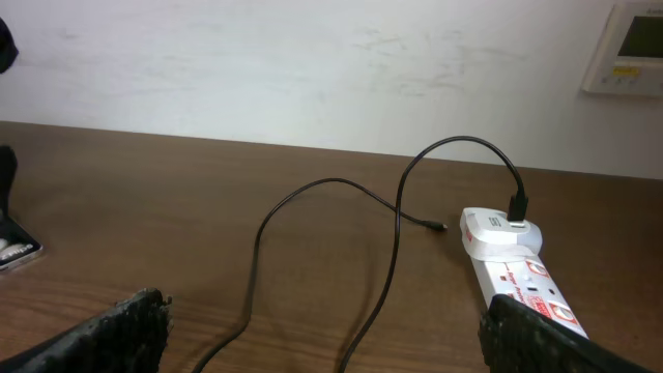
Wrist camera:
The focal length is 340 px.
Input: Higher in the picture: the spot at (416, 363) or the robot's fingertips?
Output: the robot's fingertips
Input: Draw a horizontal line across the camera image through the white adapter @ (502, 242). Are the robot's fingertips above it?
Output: no
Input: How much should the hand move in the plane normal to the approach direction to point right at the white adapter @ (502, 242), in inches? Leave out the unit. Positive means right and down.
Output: (6.7, 4.6)
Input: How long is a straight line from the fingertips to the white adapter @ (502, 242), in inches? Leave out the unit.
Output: 11.5
